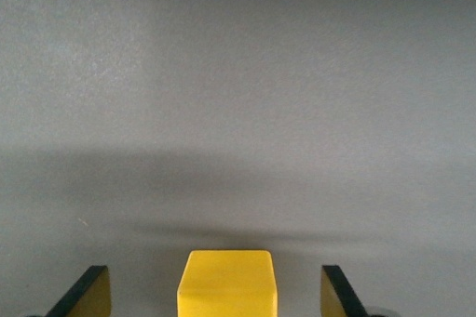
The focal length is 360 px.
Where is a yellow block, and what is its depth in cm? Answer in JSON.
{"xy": [227, 286], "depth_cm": 17.5}
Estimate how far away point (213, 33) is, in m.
0.207
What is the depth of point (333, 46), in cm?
20.8
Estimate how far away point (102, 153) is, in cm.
21.6
